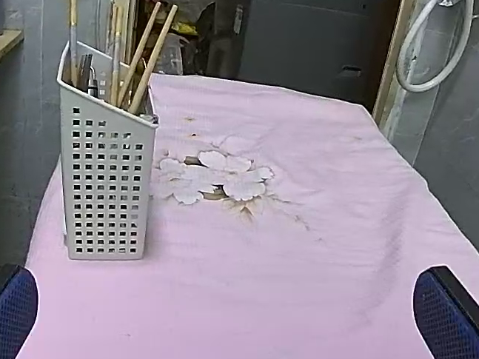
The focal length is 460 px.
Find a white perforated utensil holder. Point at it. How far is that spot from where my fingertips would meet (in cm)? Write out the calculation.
Where the fingertips would meet: pixel (225, 259), depth ≈ 13.1 cm
White perforated utensil holder: pixel (107, 146), depth ≈ 33.4 cm
Forward = object depth - fingertip depth = 33.4 - 13.1 = 20.3 cm
Right of the fingertips ≈ -8.9 cm
Down from the fingertips ≈ -3.0 cm
Total distance = sqrt(forward^2 + right^2 + down^2) = sqrt(20.3^2 + (-8.9)^2 + (-3.0)^2) = 22.4 cm
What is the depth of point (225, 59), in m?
1.602
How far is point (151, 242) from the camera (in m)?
0.417
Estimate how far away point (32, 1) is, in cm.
92.7
